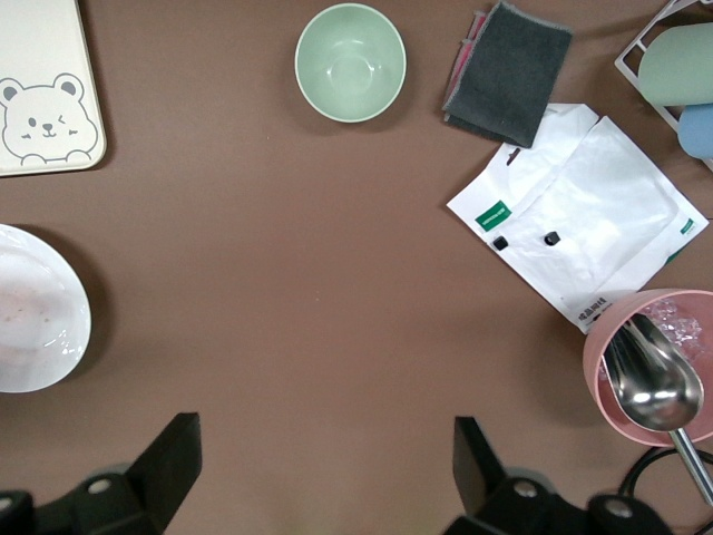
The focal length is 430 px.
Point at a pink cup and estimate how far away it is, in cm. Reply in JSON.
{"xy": [692, 301], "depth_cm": 53.2}
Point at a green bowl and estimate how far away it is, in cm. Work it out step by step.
Pixel: (350, 56)
Opposite edges: (295, 62), (406, 62)
Apparent size = 406 - 295 = 111 px
Actual size: about 12.1 cm
Distance from the camera = focal length * actual size / apparent size = 430 * 12.1 / 111 = 46.9 cm
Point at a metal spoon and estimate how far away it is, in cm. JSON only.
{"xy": [657, 387], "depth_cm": 53.1}
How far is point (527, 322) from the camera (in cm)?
58.8
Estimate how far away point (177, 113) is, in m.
0.52
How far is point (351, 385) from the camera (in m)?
0.60
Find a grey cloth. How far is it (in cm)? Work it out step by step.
Pixel: (498, 99)
Opposite edges: (466, 59), (551, 91)
Apparent size = sqrt((551 - 466)^2 + (91 - 59)^2) = 91 px
Actual size: about 11.1 cm
Distance from the camera = focal length * actual size / apparent size = 430 * 11.1 / 91 = 52.5 cm
